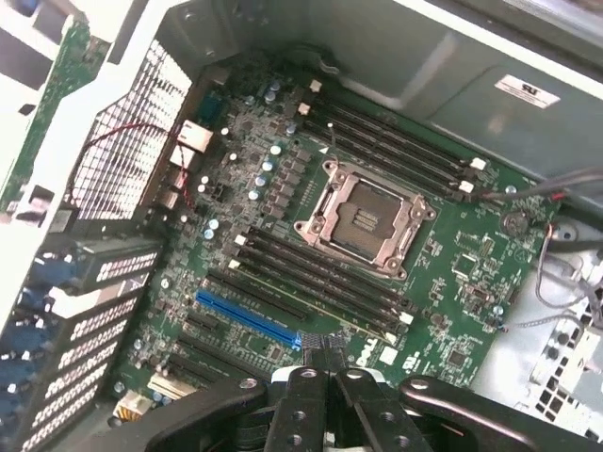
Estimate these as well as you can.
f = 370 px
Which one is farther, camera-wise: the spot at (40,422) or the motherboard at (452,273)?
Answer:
The motherboard at (452,273)
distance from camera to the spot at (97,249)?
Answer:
Approximately 0.215 m
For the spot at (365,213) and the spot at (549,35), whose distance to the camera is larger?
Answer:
The spot at (365,213)
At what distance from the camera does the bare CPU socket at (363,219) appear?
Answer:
Approximately 0.310 m
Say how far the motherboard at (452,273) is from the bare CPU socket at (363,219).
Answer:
Approximately 0.089 m
